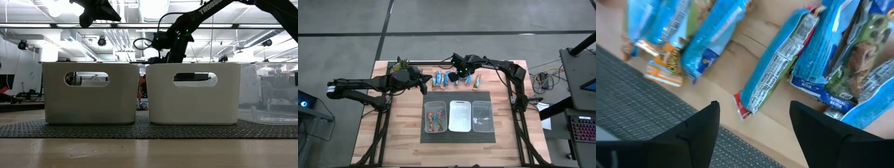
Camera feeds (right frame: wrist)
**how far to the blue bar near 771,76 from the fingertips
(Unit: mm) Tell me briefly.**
About 51 mm from the blue bar near 771,76.

